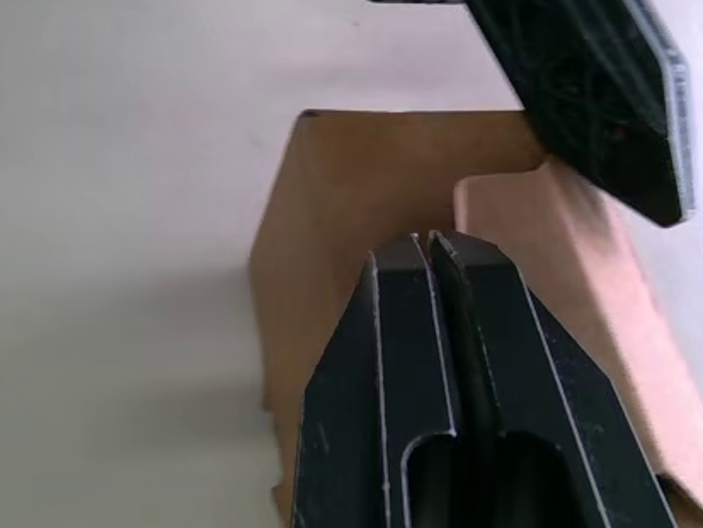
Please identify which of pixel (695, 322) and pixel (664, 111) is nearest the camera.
pixel (664, 111)
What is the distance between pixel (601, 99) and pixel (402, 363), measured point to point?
83 millimeters
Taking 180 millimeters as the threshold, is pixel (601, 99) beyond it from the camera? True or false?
false
